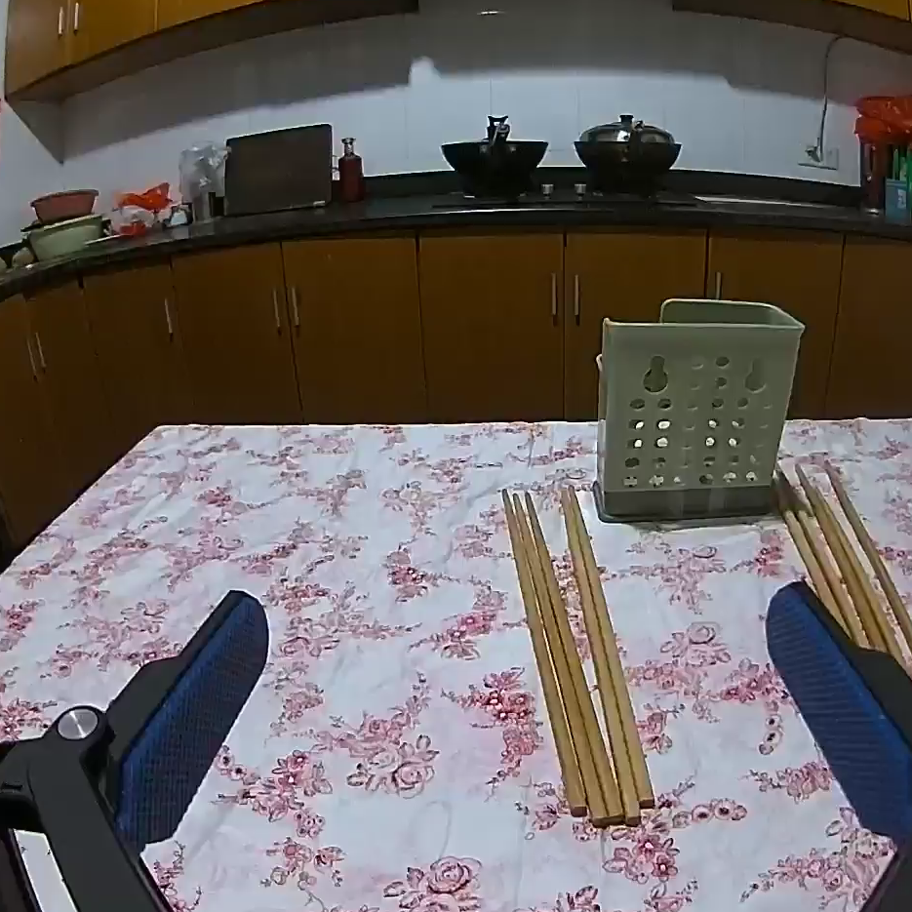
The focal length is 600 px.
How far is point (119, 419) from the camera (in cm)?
172.0
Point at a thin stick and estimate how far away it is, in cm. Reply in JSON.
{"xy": [511, 515], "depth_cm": 42.9}
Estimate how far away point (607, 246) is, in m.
1.503
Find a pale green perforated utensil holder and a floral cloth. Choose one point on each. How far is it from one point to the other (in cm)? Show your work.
Pale green perforated utensil holder: pixel (695, 387), depth: about 37.9 cm
Floral cloth: pixel (381, 867), depth: about 18.4 cm
Offset in the image plane: about 25.9 cm
Depth offset = 37.9 - 18.4 = 19.5 cm
Distance = sqrt(offset in the image plane^2 + depth offset^2) = sqrt(25.9^2 + 19.5^2) = 32.4 cm
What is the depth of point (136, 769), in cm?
6.0
